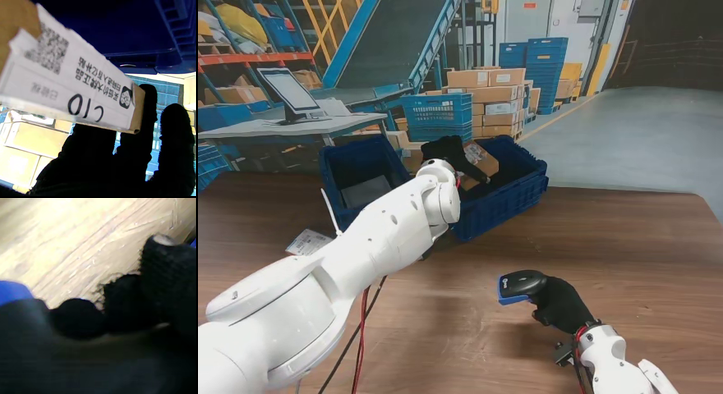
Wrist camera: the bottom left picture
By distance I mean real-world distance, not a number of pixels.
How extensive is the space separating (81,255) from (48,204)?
0.172 ft

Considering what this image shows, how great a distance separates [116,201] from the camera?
0.537ft

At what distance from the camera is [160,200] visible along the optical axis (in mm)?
205

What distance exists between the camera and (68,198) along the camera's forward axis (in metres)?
0.133

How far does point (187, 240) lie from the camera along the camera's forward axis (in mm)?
345

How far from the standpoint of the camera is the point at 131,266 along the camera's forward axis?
250mm

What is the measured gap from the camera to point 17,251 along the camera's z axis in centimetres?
13.4

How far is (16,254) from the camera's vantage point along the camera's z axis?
13.5 cm

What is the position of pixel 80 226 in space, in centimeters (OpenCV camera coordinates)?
(-0.9, -4.2, 15.5)

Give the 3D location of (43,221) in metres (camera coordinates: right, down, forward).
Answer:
(-0.025, -0.037, 0.133)

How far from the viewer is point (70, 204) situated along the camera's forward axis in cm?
13.7

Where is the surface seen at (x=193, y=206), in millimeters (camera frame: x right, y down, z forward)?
(111, -107, 272)

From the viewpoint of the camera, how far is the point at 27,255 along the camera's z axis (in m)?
0.141

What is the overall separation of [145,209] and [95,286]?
0.077 meters

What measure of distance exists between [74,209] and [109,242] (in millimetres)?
53
